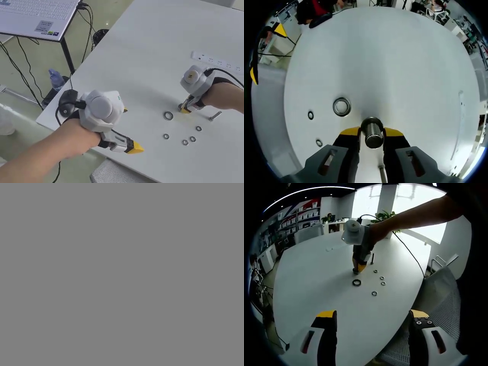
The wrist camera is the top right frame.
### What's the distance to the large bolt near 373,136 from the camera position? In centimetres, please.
Somewhere near 7 cm.

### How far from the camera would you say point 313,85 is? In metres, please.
Around 0.15 m.

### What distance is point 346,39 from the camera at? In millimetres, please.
Close to 166 mm.

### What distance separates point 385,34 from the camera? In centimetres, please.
17 cm or so.

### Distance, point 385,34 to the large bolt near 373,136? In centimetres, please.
It's about 22 cm.

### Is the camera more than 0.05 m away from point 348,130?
Yes

